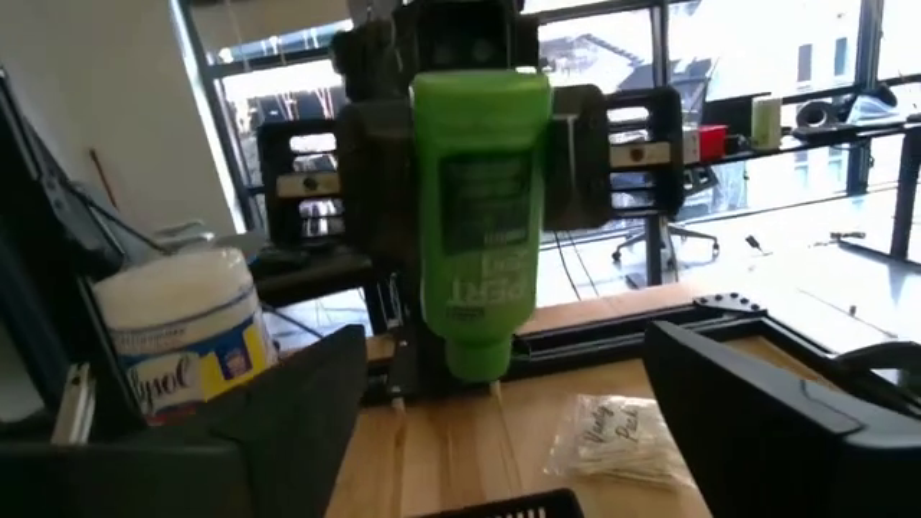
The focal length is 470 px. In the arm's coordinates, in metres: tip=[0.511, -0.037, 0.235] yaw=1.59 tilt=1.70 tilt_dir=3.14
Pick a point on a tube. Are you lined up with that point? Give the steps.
Tube: at (478, 216)
Where the gripper would land if it went straight down: below the picture
Error right in the picture ≈ -0.005 m
Error up in the picture ≈ 0.024 m
Picture right, in the arm's axes = (cos(yaw), sin(yaw)) = (cos(1.59), sin(1.59)) = (-0.019, 1.000)
Picture up, in the arm's axes = (-sin(yaw), cos(yaw)) = (-1.000, -0.019)
Move = error right × picture right + error up × picture up = -0.005 × (-0.019, 1.000) + 0.024 × (-1.000, -0.019) = (-0.024, -0.005) m
New position = tip + move = (0.511, -0.037) + (-0.024, -0.005) = (0.487, -0.042) m
Distance to move = √((-0.024)² + (-0.005)²) = 0.025 m
Lined up (within 0.02 m)? 0.025 ≥ 0.02, so no
